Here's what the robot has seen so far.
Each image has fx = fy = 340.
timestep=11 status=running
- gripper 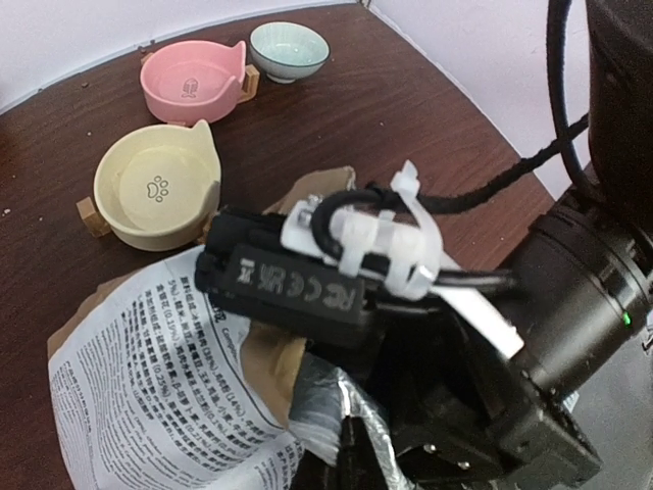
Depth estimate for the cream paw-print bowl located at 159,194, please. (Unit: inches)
12.1
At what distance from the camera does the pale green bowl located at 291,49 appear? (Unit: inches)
17.3
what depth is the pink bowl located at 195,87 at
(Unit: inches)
14.6
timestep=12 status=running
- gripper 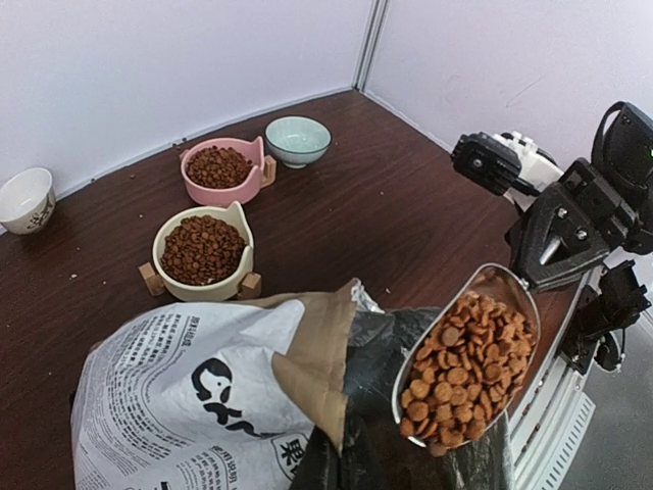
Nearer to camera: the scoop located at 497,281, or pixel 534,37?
scoop located at 497,281
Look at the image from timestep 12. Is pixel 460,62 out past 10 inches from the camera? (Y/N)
Y.
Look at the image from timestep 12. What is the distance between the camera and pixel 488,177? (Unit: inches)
9.7
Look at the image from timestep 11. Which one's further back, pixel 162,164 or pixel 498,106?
pixel 498,106
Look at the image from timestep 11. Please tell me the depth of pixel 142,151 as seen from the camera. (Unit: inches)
12.3
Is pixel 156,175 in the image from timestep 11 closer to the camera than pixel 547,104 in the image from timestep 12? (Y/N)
Y.
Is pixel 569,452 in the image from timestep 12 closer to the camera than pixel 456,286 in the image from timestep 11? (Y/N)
N.
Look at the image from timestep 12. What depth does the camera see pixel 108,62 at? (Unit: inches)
15.7
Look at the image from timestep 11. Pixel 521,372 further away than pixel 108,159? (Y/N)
N.
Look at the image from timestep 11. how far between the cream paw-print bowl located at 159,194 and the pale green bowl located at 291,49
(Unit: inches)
11.7
